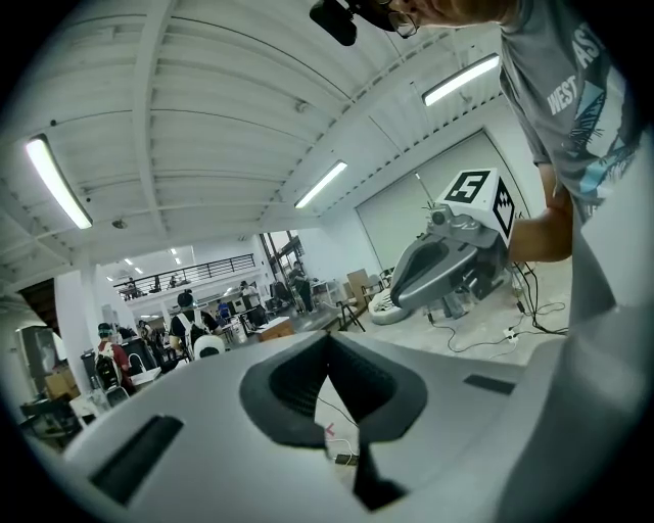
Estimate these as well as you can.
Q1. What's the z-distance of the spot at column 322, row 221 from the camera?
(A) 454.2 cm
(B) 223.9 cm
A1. A

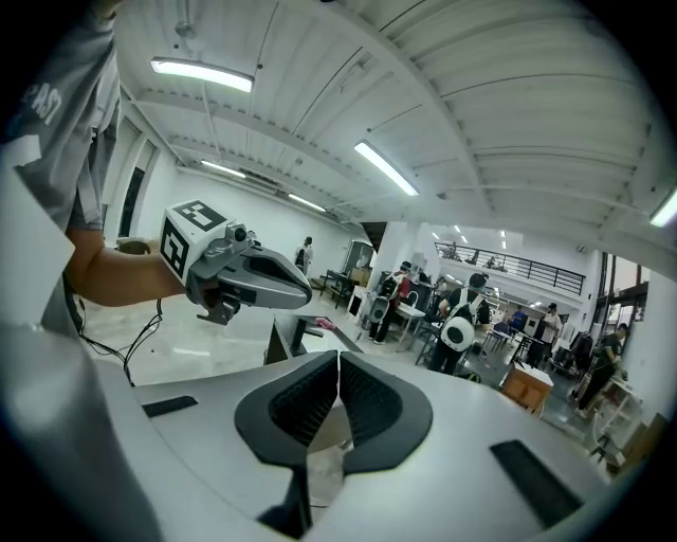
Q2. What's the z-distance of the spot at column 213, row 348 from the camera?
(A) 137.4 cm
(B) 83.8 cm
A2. A

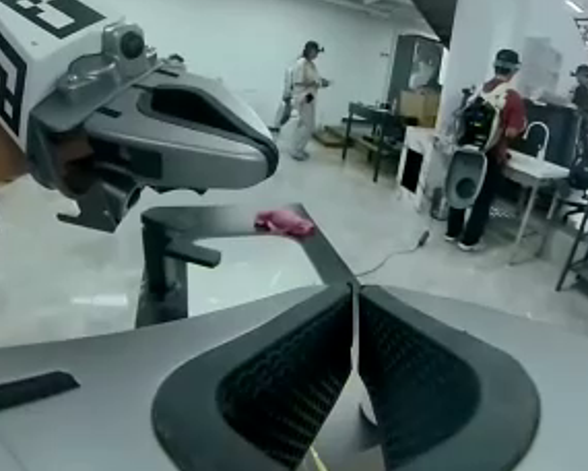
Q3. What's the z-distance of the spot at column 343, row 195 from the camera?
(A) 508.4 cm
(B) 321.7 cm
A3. B

